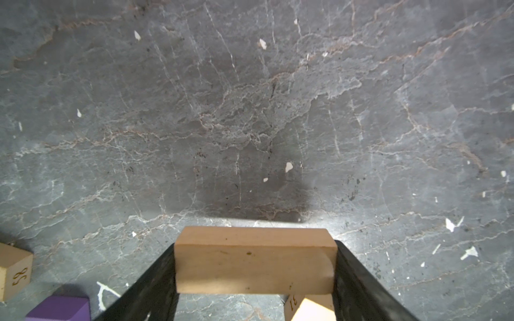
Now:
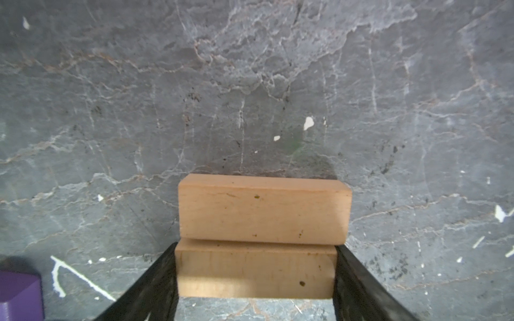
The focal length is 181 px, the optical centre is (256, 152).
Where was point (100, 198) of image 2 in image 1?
[134, 234]
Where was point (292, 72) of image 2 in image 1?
[273, 131]
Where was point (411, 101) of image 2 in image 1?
[365, 145]
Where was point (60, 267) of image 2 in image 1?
[104, 290]
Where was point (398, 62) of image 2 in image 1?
[352, 117]
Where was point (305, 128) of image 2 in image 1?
[286, 171]
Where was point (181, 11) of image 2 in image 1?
[189, 96]
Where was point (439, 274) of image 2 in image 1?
[408, 278]
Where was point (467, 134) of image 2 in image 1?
[413, 166]
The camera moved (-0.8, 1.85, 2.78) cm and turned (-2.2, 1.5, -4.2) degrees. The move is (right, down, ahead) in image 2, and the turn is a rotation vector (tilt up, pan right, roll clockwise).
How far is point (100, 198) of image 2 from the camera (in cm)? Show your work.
In image 1: (134, 234)
Lens distortion: small
With the camera's turn undone = (134, 234) rotated by (2.2, -1.5, 4.2) degrees = (123, 218)
Shift in x = 123 - 100 = 23 px
Pixels from centre = 123 - 256 = -133 px
Depth = (focal length · move right - pixels from centre · move ahead) / shift = (181 · (-0.8) - (-133) · 2.78) / 23 = (-144.8 - (-369.74)) / 23 = 224.94 / 23 = 9.8 cm
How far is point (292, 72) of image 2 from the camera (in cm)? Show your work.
In image 1: (273, 131)
Lens distortion: small, but non-square pixels can throw off triangulation
Depth by eye ≈ 8.2 cm
